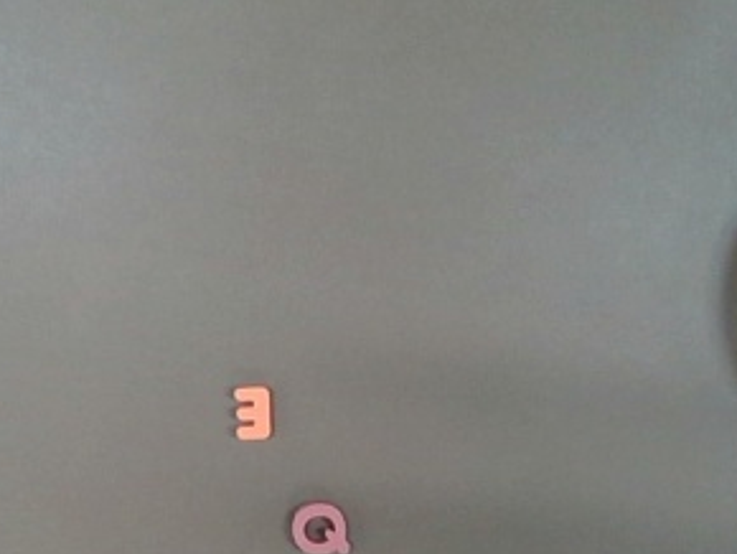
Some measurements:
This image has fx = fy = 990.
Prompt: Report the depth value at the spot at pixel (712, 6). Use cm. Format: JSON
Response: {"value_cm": 61.5}

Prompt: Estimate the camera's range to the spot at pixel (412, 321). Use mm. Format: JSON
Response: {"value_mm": 598}

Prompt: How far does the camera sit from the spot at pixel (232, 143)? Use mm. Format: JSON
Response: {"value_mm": 577}

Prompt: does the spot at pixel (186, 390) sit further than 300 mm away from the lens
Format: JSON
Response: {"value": true}

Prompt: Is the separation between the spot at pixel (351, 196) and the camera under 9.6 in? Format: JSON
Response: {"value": false}

